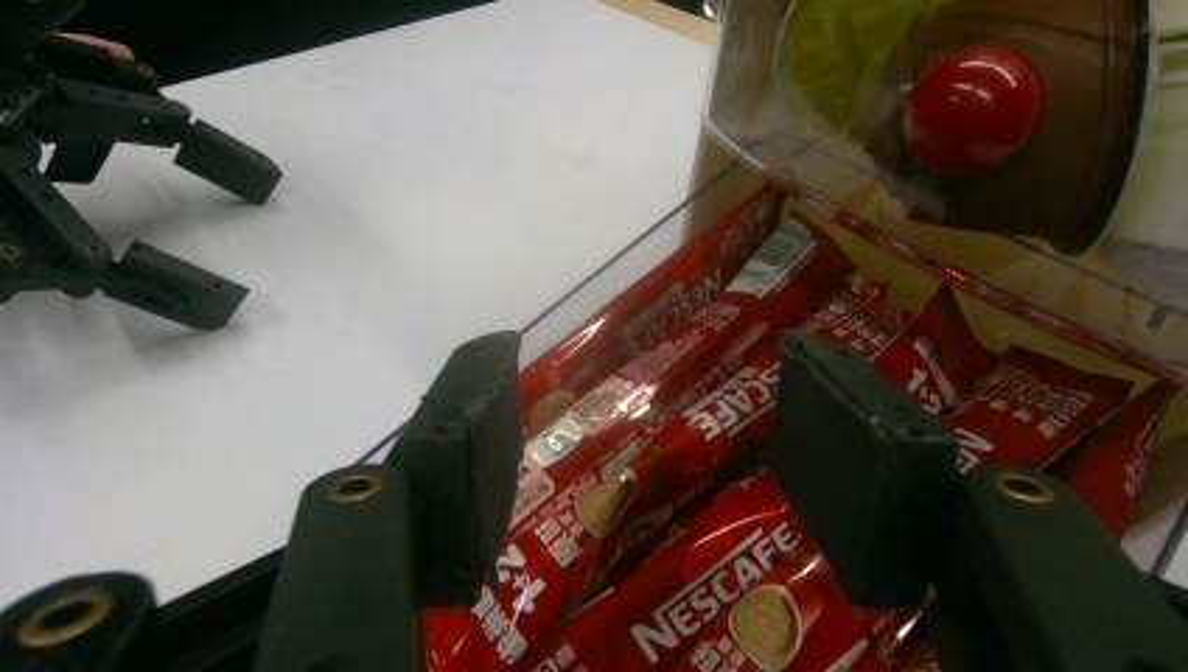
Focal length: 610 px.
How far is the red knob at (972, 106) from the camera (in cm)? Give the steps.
True span: about 1.7 cm
Endpoints: (972, 49), (972, 175)
Span in pixels = 175 - 49 = 126 px
Distance from the camera = focal length * true span / span in pixels = 610 * 1.7 / 126 = 8.2 cm
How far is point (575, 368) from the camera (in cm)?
14.8
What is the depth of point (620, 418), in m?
0.144
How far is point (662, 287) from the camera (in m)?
0.160
